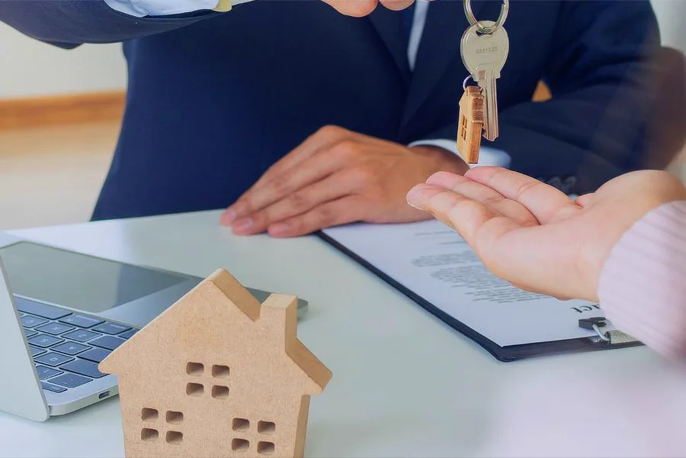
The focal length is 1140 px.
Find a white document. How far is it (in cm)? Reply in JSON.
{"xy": [463, 282], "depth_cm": 98.7}
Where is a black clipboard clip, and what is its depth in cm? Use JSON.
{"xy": [605, 335], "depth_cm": 86.2}
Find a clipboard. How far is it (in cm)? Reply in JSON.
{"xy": [492, 346], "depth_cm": 85.0}
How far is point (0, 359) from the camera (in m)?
0.739
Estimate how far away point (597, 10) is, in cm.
142.5
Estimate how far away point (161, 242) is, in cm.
113.5
